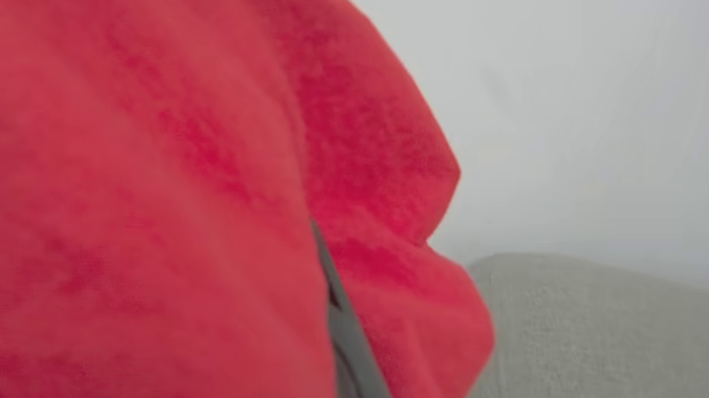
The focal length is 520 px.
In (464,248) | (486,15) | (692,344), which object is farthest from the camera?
(464,248)

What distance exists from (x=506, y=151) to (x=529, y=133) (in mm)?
29

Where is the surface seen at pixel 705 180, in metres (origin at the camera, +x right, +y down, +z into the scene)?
(0.352, -0.019, 0.563)

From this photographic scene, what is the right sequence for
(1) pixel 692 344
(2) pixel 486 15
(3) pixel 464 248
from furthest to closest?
(3) pixel 464 248 → (2) pixel 486 15 → (1) pixel 692 344

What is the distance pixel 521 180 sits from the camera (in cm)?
59.3

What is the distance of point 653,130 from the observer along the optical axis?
547 mm

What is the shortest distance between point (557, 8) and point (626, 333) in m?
0.300

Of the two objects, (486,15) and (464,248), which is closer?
(486,15)

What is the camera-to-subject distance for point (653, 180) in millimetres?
571

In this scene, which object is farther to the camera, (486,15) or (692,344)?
(486,15)

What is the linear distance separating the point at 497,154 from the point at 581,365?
0.908 feet

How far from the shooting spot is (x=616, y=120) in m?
0.548

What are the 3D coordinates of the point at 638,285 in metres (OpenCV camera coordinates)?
(0.226, 0.070, 0.444)

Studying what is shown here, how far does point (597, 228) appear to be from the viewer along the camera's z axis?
0.607m

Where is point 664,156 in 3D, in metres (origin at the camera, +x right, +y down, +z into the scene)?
(0.309, -0.043, 0.558)

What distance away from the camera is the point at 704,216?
581 mm

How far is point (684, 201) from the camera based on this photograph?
57.7 cm

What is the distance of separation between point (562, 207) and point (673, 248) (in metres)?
0.127

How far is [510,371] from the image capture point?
359 mm

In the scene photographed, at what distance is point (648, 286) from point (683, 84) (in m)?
0.208

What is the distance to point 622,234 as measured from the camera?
0.605 m

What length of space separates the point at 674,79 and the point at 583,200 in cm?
14.6
